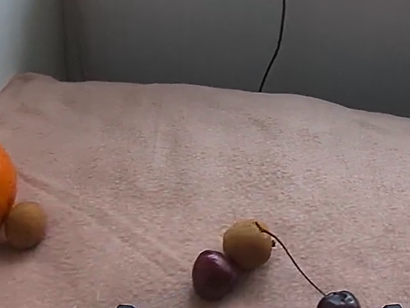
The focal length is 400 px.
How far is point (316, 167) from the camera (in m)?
0.289
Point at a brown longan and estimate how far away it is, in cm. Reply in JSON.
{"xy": [246, 245], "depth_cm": 20.5}
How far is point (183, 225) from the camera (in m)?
0.231
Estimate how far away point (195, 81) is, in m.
0.486
